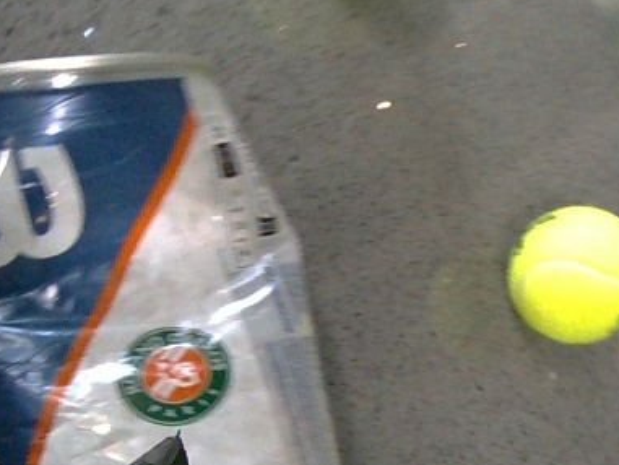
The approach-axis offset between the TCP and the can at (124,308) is 7.5 cm.
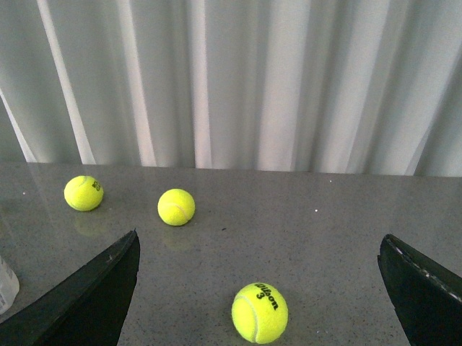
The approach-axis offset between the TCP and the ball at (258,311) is 12.6 cm.
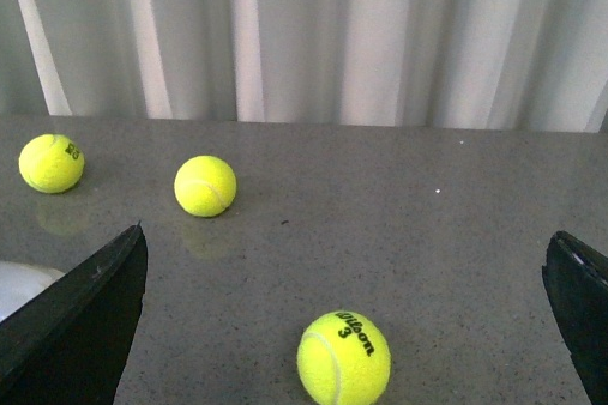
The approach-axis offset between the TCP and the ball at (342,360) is 12.7 cm.
